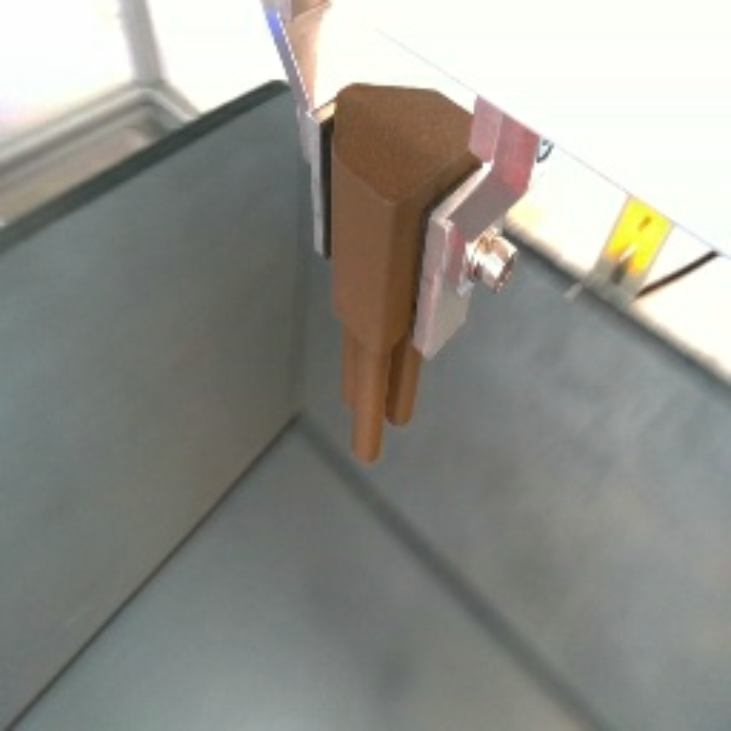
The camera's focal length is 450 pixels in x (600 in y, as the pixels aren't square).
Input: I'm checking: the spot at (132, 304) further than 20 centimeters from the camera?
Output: Yes
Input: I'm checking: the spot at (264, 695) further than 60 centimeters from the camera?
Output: No
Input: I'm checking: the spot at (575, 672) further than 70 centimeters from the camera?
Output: No
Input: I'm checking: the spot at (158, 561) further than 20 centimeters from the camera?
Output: Yes
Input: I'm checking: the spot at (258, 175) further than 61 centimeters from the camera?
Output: No
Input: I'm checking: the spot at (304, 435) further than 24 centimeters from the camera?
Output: Yes
